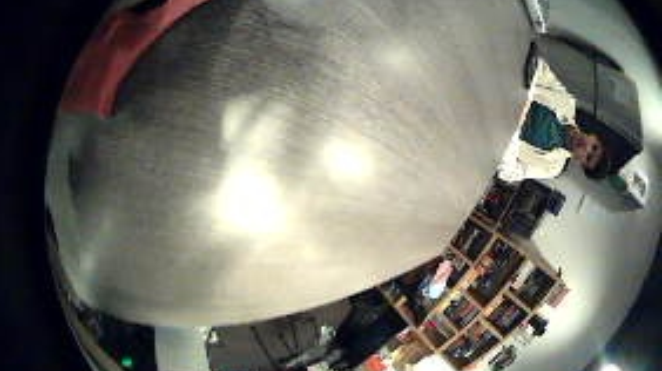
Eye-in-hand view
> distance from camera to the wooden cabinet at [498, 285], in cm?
Its depth is about 143.5 cm.
